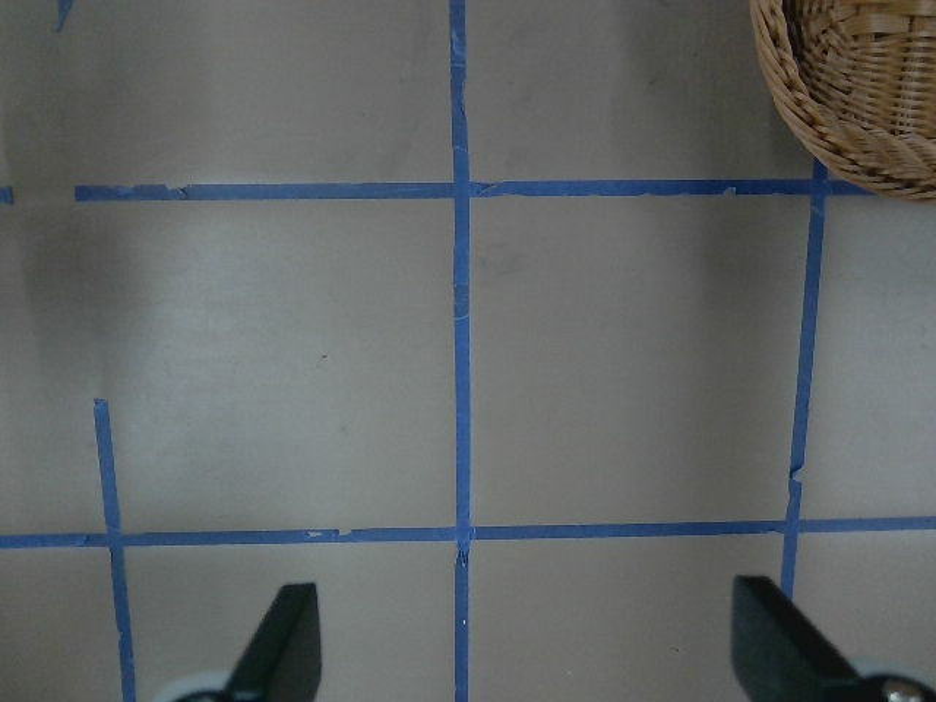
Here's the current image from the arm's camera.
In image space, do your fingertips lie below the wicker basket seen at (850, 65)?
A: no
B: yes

B

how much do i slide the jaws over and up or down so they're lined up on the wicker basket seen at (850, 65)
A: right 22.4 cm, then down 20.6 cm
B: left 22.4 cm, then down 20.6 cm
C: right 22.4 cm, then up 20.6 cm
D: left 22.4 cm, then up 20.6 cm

C

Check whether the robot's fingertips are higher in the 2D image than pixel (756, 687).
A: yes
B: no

A

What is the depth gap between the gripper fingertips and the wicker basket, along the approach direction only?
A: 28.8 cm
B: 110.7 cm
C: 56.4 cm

A

